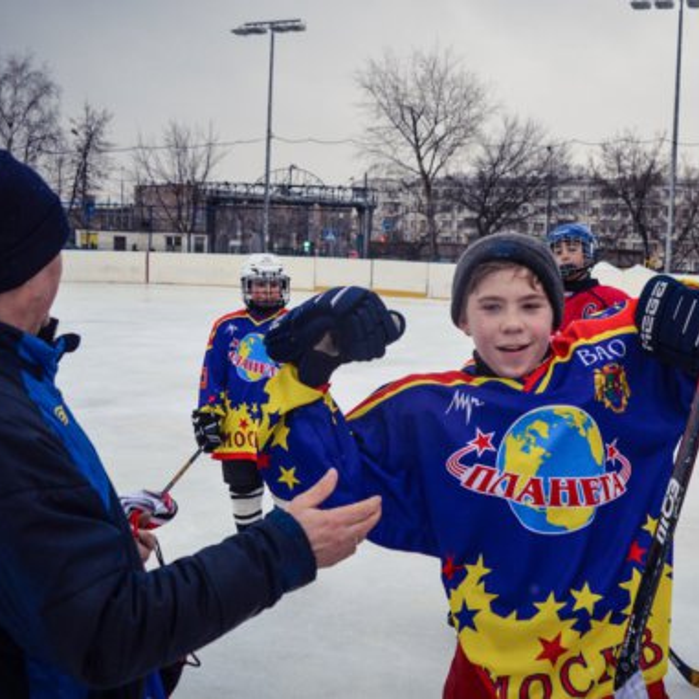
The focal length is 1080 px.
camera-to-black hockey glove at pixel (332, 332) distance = 1.96 m
